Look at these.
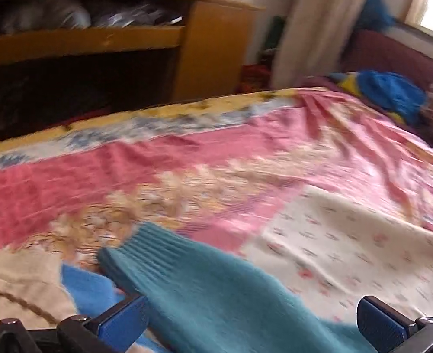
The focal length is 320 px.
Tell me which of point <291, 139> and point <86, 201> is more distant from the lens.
Point <291, 139>.

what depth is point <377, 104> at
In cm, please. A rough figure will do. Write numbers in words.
One hundred forty-five centimetres.

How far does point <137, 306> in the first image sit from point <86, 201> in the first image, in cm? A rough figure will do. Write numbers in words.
Twenty-one centimetres.

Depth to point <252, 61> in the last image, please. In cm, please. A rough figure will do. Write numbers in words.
Two hundred eleven centimetres.

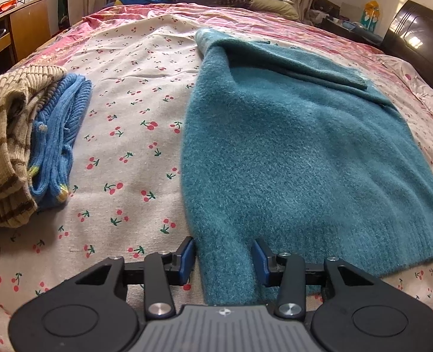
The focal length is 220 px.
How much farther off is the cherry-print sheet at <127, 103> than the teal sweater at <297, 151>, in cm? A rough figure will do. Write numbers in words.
Four centimetres.

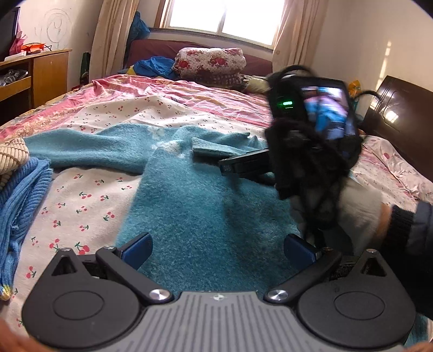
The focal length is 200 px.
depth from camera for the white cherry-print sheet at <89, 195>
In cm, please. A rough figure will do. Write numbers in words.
Twenty-one centimetres.

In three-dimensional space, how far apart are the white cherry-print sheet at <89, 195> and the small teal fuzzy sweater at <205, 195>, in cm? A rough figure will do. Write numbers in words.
Fifteen centimetres.

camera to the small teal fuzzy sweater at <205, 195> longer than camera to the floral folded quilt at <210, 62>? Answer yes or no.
No.

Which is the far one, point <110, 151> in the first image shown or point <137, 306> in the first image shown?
Point <110, 151> in the first image shown.

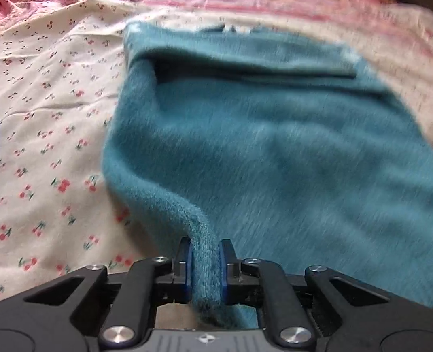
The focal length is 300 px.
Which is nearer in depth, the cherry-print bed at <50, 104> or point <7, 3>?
The cherry-print bed at <50, 104>.

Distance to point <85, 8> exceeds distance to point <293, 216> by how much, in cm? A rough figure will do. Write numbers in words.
Twenty-three centimetres.

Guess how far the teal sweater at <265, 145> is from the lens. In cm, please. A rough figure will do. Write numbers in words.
Twenty-eight centimetres.

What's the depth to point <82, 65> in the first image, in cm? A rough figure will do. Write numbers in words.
Ninety-eight centimetres.

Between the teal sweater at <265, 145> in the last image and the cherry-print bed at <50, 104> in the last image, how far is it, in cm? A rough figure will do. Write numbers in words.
Twenty-five centimetres.

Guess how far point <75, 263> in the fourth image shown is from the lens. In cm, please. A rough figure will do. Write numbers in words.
Twenty-one centimetres.

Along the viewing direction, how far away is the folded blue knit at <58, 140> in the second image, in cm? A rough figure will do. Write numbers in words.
Seventeen centimetres.

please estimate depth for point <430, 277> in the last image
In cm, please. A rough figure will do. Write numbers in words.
Twenty-one centimetres.

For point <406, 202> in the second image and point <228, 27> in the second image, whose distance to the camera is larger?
Point <228, 27> in the second image.

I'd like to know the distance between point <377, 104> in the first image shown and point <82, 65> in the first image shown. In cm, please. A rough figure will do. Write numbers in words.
One hundred thirty-three centimetres.

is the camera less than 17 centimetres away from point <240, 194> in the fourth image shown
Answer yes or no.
No.

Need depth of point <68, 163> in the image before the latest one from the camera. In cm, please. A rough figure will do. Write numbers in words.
Twenty-four centimetres.

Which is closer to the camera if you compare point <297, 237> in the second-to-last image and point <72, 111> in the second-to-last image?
Point <297, 237> in the second-to-last image.

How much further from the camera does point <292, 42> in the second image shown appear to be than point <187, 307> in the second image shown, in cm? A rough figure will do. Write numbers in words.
Fifty-two centimetres.

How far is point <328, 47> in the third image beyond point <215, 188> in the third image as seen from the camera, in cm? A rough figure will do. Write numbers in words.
One hundred forty-one centimetres.

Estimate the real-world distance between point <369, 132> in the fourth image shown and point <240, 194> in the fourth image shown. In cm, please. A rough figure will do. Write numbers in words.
Twenty-one centimetres.

